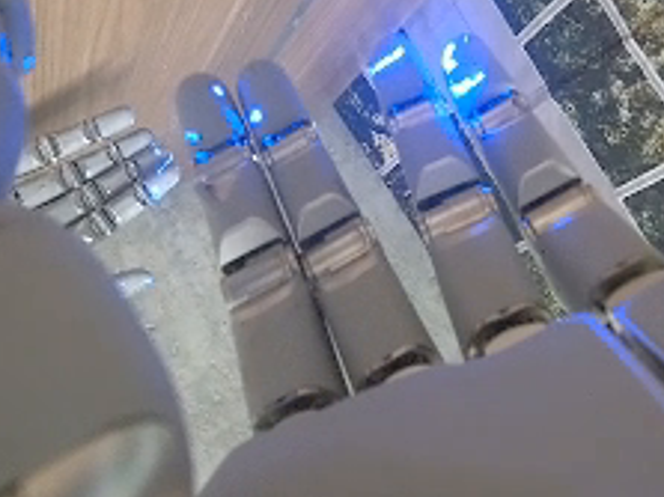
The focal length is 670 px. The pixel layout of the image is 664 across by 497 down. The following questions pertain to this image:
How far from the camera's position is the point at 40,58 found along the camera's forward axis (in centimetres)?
40.8

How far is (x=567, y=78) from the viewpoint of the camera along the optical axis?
702 millimetres

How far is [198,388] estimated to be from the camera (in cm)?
85.5

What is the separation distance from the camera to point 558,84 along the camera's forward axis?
28.14 inches

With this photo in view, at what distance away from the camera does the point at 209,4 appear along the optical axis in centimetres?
47.0

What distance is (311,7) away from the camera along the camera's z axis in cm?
59.1

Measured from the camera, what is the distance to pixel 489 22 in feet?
2.456

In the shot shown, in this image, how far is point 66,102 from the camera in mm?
486

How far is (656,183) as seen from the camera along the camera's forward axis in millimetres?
677
